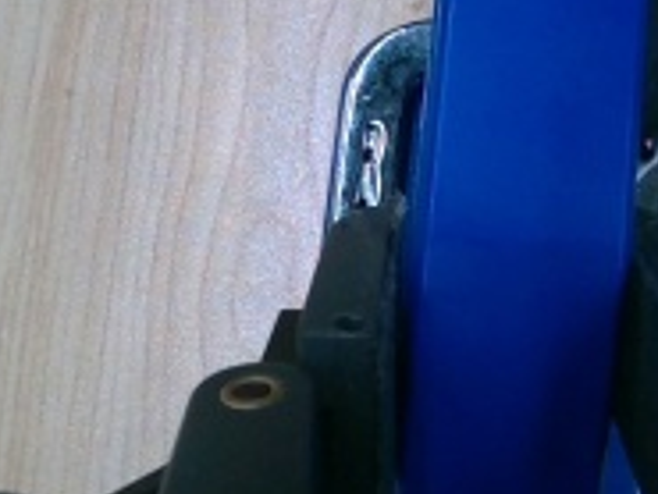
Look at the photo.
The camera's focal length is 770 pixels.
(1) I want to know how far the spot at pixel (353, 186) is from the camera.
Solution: Close to 10.8 cm.
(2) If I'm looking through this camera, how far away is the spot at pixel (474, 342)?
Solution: About 7.1 cm from the camera.
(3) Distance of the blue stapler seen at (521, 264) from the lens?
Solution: 7.1 cm, roughly.
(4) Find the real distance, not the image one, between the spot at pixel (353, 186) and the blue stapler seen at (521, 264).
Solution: 4.1 cm or so.
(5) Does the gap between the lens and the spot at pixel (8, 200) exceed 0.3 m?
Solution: Nope
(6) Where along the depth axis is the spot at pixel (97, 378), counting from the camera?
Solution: Around 14.1 cm.
